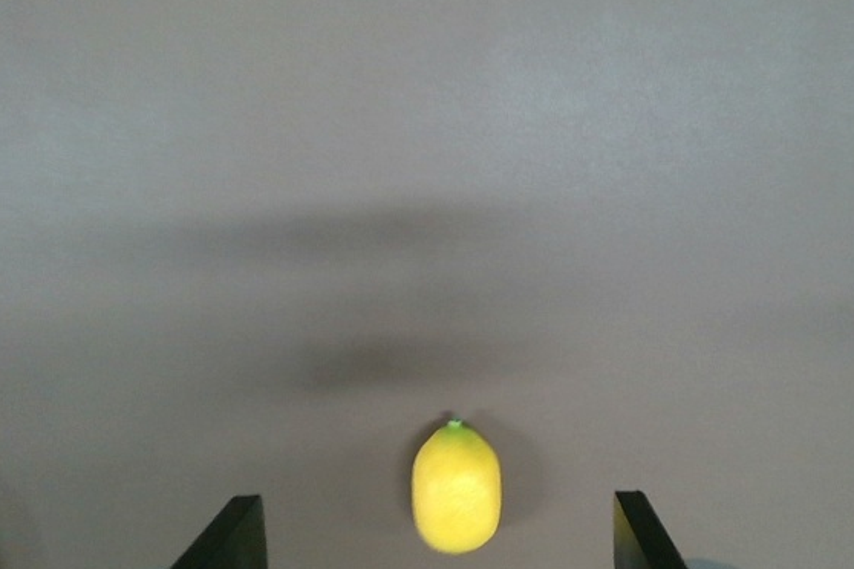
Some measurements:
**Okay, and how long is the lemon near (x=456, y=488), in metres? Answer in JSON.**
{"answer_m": 0.087}

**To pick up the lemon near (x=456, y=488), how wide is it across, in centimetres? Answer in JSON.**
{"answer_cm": 5.9}

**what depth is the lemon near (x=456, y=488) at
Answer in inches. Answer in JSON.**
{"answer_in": 14.9}

